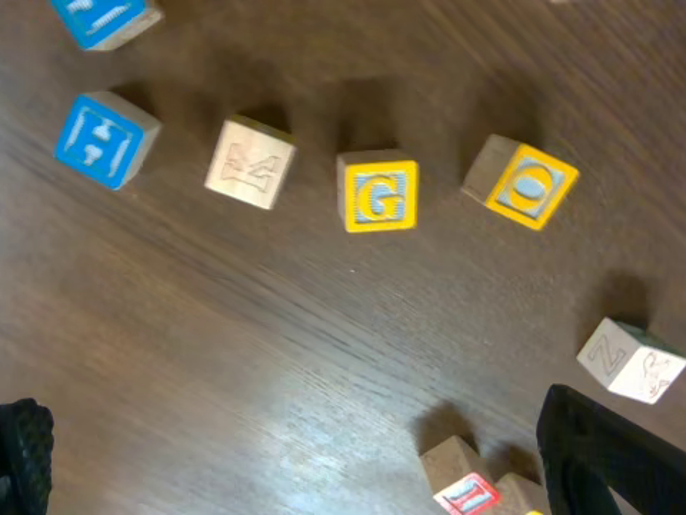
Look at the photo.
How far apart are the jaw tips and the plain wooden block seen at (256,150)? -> 12.7 centimetres, roughly.
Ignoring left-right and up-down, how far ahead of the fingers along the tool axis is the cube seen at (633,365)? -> Roughly 12.0 centimetres.
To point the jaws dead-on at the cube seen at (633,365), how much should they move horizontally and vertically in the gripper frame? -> The gripper should go 18.4 centimetres to the right and 8.3 centimetres down.
